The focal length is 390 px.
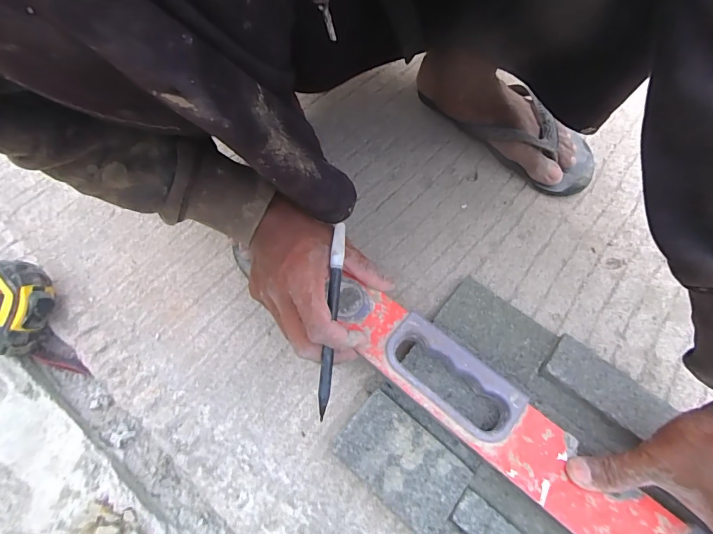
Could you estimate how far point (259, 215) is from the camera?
31.5cm

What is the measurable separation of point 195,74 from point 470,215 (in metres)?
0.337

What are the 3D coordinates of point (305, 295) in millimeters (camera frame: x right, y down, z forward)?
(-35, 19, 286)

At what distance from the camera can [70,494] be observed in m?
0.345

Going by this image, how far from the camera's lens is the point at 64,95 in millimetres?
174

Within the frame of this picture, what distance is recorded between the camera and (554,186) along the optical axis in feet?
1.393

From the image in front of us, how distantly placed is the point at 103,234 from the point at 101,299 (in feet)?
0.260

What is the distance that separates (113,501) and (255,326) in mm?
167

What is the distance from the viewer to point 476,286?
0.376m

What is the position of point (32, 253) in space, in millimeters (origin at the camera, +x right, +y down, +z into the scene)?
(-342, -17, 441)

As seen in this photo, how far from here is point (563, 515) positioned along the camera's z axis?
10.21 inches

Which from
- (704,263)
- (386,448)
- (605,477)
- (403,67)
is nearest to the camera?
(704,263)

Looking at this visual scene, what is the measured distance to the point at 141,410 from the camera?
14.12 inches

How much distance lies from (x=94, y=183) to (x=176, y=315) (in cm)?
15.0

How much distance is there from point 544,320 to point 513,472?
154mm

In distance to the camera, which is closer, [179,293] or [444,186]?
[179,293]

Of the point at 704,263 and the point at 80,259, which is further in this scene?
the point at 80,259

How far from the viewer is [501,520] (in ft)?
0.933

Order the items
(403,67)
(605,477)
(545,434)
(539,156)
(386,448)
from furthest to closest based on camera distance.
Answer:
(403,67)
(539,156)
(386,448)
(545,434)
(605,477)

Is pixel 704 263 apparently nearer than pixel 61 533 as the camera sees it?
Yes

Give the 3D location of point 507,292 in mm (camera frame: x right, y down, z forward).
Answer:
(155, 25, 385)

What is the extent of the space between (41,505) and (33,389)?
95mm

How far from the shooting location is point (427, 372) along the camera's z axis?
332 millimetres
